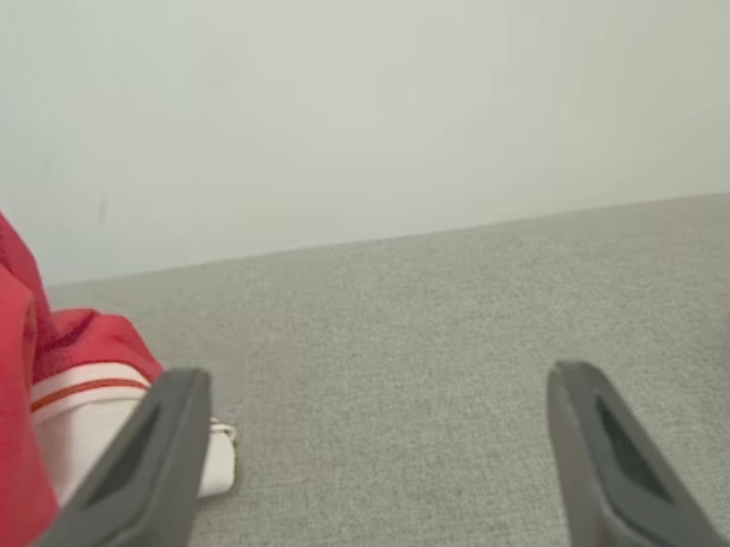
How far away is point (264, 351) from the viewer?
38.5 cm

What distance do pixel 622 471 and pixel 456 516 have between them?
19.3 cm

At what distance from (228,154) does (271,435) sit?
389mm

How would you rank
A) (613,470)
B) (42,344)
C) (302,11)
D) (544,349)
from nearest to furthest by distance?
1. (613,470)
2. (42,344)
3. (544,349)
4. (302,11)

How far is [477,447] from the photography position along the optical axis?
301mm

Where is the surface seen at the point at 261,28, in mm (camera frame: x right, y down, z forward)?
(-74, -177, 641)

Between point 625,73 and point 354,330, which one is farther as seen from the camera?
point 625,73

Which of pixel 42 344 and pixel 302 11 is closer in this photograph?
pixel 42 344

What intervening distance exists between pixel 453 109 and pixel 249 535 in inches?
18.00

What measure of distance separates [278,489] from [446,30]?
44.3 centimetres

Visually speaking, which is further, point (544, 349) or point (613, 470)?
point (544, 349)

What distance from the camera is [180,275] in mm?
509

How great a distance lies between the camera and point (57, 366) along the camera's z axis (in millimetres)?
292

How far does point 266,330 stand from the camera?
0.407 m

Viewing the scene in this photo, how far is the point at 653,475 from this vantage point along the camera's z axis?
0.086 meters

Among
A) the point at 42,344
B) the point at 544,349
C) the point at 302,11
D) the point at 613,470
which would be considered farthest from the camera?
the point at 302,11

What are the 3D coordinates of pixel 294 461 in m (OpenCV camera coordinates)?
(-0.026, 0.069, 0.307)

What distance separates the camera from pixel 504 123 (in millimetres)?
669

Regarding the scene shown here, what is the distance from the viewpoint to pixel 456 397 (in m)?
0.331

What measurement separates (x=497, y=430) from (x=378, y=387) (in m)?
0.058

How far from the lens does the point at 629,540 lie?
0.078 m

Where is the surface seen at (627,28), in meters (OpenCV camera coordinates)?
(0.199, -0.184, 0.647)

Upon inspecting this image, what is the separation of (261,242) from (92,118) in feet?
0.510
